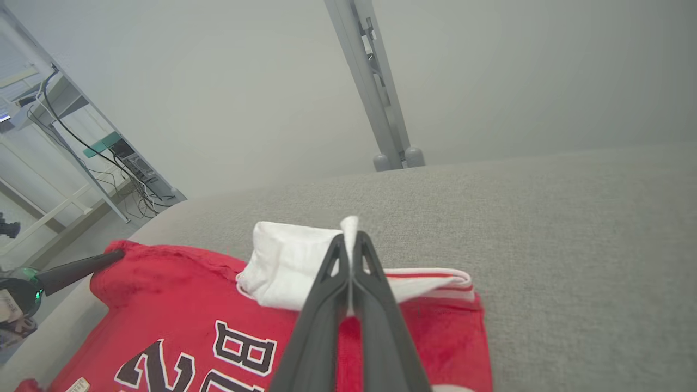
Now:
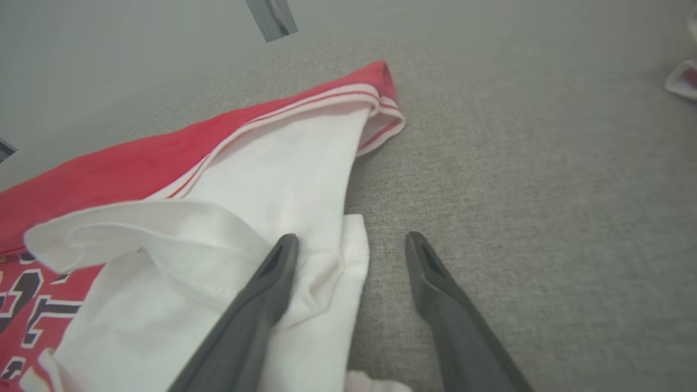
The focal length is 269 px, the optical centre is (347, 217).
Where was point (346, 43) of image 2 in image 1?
[451, 244]
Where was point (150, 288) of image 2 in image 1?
out of view
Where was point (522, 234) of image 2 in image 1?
out of view
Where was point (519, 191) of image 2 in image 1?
out of view
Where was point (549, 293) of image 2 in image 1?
out of view
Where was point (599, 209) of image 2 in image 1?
out of view
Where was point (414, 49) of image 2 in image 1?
[529, 303]
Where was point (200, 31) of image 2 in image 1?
[321, 125]
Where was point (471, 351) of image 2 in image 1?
on the gripper
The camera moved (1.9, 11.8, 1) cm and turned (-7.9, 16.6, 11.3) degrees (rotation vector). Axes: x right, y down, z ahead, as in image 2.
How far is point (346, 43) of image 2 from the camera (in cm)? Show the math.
Match in image 1: (451, 244)
Lens distortion: small
With the camera's turn undone = (451, 244) rotated by (7.9, -16.6, -11.3) degrees = (368, 194)
Disparity in y = 194 - 43 = 151 px
Pixels from centre = 194 - 217 = -23 px
Depth = (focal length * move down - pixels from centre * move ahead) / disparity = (269 * 11.8 - (-23) * 1) / 151 = (3174.2 - (-23)) / 151 = 3197.2 / 151 = 21.2 cm
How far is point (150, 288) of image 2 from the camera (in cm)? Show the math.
Match in image 1: out of view, so can't triangulate
Depth ≈ 10.5 cm
